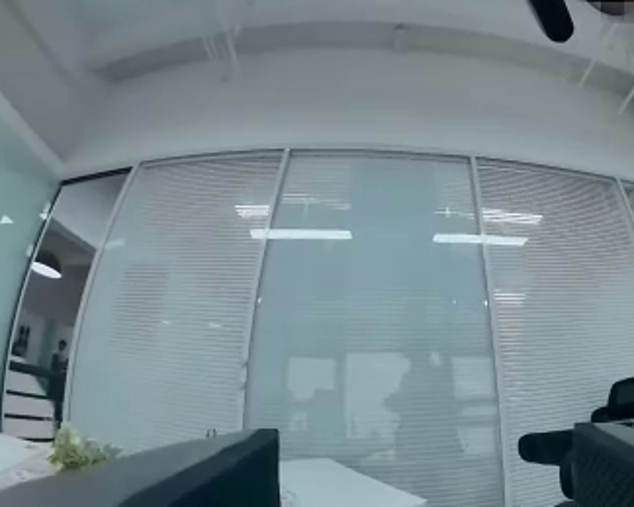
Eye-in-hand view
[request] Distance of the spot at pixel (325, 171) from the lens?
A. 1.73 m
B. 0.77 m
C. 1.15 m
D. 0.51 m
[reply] A. 1.73 m
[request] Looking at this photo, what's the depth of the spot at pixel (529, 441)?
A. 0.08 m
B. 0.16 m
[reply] B. 0.16 m
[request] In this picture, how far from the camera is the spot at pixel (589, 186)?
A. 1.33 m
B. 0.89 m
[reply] A. 1.33 m
